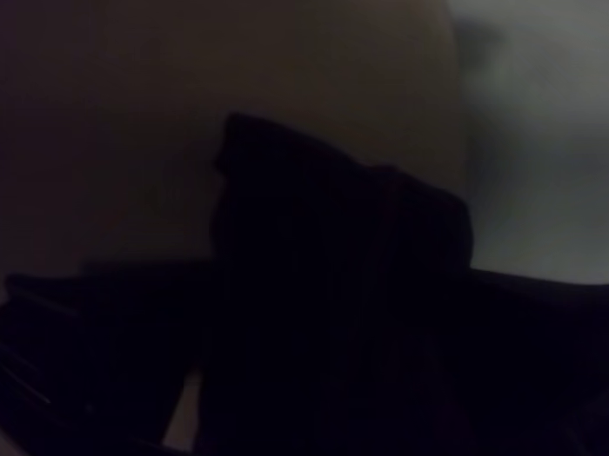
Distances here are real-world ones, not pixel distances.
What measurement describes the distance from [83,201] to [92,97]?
0.098 ft

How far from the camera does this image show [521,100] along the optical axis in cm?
51.0

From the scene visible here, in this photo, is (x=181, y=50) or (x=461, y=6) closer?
(x=181, y=50)

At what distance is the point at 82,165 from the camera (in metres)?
0.066

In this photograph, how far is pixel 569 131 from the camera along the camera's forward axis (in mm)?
436

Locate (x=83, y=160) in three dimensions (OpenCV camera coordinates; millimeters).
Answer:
(-63, -17, 66)

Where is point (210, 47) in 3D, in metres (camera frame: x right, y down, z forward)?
(-0.036, -0.064, 0.090)

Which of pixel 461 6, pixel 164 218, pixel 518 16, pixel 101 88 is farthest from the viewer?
pixel 461 6

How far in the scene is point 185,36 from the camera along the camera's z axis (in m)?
0.082

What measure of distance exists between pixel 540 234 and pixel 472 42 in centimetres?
51.4

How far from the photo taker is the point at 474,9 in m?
0.556

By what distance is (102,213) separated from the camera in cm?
7.3

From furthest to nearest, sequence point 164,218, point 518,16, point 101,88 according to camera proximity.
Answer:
point 518,16
point 164,218
point 101,88

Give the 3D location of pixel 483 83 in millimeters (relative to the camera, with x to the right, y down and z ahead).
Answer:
(436, -343, 571)

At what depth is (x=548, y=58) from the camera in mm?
445

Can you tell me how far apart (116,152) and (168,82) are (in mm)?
29

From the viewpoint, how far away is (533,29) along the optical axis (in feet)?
1.496

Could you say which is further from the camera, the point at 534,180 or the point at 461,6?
the point at 461,6

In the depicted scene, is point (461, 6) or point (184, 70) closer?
point (184, 70)

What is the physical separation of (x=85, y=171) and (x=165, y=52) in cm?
4.6

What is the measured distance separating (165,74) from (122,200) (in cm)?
4.3

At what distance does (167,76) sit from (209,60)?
0.018m

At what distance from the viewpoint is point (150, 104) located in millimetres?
79
